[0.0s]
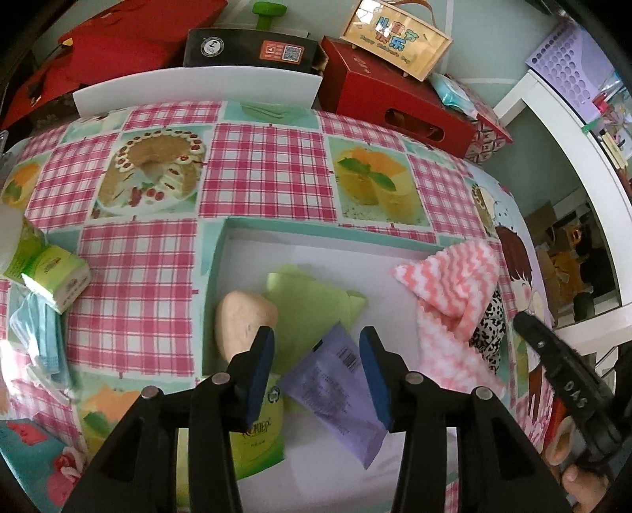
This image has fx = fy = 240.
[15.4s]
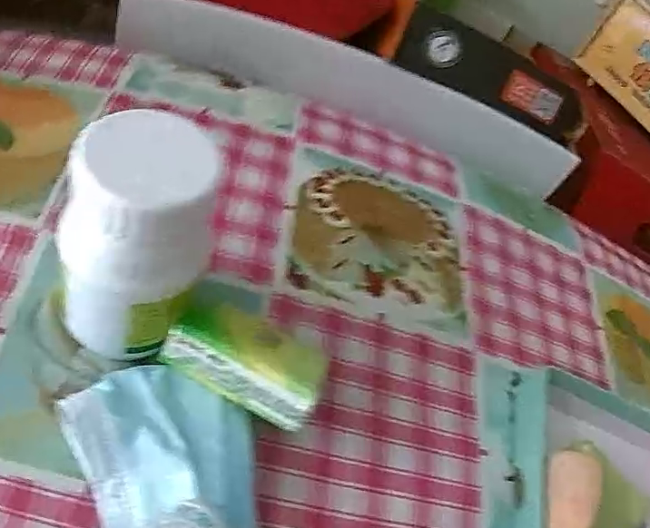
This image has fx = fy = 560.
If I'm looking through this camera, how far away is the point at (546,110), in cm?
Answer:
45.0 cm
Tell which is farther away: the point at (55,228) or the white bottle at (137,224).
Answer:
The point at (55,228)
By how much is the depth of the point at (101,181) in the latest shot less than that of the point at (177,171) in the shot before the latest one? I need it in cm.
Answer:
2.5 cm
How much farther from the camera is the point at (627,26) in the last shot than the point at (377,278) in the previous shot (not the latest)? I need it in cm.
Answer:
34.6 cm
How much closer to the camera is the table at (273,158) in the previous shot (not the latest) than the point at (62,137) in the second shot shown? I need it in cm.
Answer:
7.5 cm
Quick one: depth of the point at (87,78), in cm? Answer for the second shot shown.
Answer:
33.4 cm
